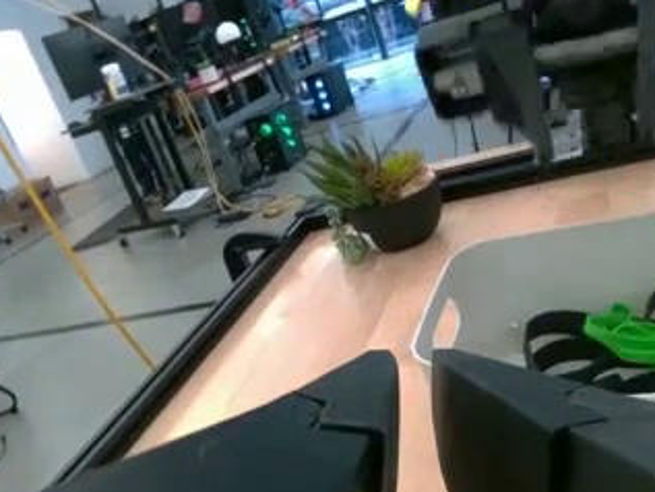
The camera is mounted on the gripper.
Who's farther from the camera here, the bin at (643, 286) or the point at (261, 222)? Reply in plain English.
Given the bin at (643, 286) and the point at (261, 222), the farther one from the lens is the point at (261, 222).
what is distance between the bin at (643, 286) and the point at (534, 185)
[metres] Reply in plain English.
The actual distance between the bin at (643, 286) and the point at (534, 185) is close to 0.35 meters.
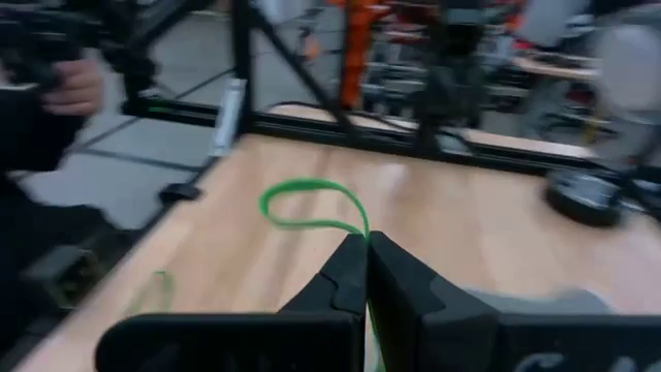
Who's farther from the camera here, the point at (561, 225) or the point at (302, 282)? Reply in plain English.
Given the point at (561, 225) and the point at (302, 282), the farther one from the lens is the point at (561, 225).
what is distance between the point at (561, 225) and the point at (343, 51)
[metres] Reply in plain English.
The actual distance between the point at (561, 225) and the point at (343, 51) is close to 2.17 meters.
